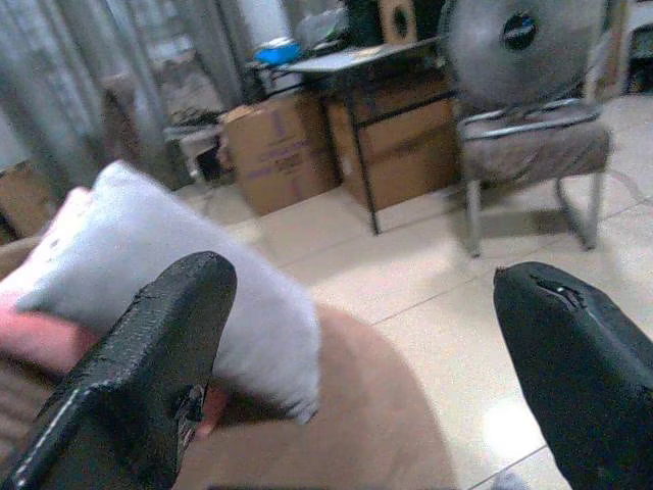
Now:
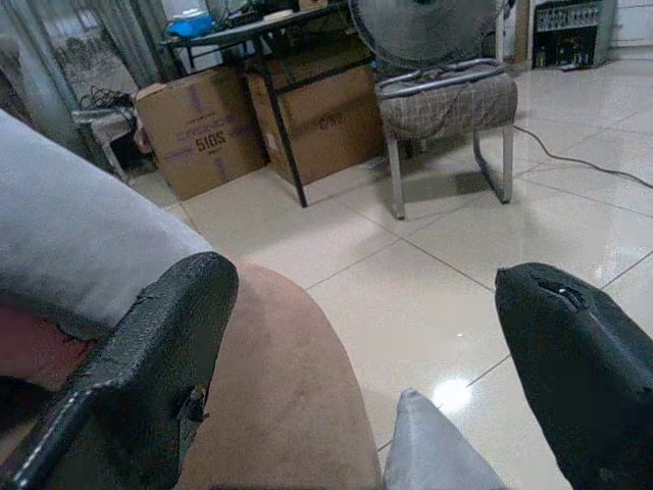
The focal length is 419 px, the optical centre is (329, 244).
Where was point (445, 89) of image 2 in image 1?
[533, 133]
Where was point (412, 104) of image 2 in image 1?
[498, 149]
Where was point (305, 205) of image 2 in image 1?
[377, 232]
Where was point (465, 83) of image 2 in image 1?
[556, 128]
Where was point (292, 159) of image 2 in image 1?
[368, 189]
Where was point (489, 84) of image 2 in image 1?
[580, 131]
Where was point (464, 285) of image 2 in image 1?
hidden
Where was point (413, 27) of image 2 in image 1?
[504, 70]
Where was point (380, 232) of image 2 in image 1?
[453, 268]
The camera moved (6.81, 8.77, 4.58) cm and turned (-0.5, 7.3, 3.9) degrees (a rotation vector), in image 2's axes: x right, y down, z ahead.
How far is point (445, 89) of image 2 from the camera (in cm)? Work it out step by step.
Match in image 1: (533, 133)
Lens distortion: small
Without the rotation = (533, 133) rotated by (0.5, -7.3, -3.9) degrees = (463, 124)
Shift in y = 124 − 89 = 35 px
Pixels from centre = 124 − 244 = -120 px
Depth = (focal length × move down − pixels from centre × move ahead) / shift = (419 × 8.77 − (-120) × 4.58) / 35 = (3674.63 − (-549.6)) / 35 = 4224.23 / 35 = 120.7 cm
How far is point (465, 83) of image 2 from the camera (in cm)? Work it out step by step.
Match in image 1: (556, 128)
Lens distortion: small
Without the rotation = (556, 128) rotated by (0.5, -7.3, -3.9) degrees = (484, 118)
Shift in y = 118 − 83 = 35 px
Pixels from centre = 118 − 244 = -126 px
Depth = (focal length × move down − pixels from centre × move ahead) / shift = (419 × 8.77 − (-126) × 4.58) / 35 = (3674.63 − (-577.08)) / 35 = 4251.71 / 35 = 121.5 cm
